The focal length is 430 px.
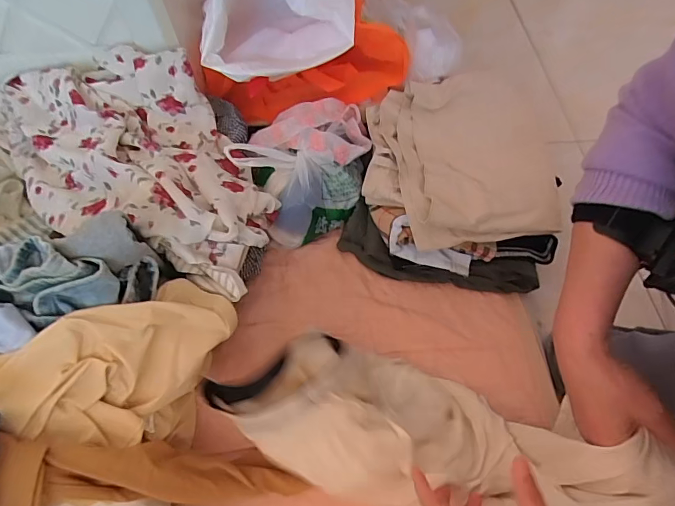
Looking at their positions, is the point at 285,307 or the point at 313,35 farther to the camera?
the point at 313,35

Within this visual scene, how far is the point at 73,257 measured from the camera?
37.9cm

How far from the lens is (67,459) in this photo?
37.1 centimetres

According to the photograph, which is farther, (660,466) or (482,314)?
(482,314)

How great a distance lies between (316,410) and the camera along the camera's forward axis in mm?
417

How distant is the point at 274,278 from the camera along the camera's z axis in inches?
24.08

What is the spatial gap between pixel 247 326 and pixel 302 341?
150mm

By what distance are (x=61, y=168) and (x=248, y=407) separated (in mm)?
446

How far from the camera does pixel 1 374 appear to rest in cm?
38.5

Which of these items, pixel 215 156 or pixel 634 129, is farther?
pixel 215 156

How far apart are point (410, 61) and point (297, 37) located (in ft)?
0.632

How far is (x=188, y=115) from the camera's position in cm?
62.4

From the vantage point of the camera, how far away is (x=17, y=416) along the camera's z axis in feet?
1.246

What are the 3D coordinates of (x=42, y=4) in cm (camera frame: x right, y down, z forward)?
(-42.1, -35.5, 59.5)

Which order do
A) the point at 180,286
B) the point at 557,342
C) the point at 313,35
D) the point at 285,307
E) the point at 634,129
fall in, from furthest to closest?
the point at 313,35 > the point at 285,307 > the point at 180,286 > the point at 557,342 > the point at 634,129

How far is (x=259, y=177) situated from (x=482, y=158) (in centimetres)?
31.4

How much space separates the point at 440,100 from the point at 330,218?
0.245 metres

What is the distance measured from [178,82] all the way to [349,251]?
1.166 ft

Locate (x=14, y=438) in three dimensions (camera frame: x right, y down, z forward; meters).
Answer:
(-0.280, 0.160, 0.377)

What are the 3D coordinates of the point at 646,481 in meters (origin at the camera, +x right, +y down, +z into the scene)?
(0.251, 0.185, 0.357)

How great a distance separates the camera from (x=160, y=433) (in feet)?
1.475

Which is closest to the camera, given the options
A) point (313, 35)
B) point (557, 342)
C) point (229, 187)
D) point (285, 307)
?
point (557, 342)

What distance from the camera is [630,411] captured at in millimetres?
350
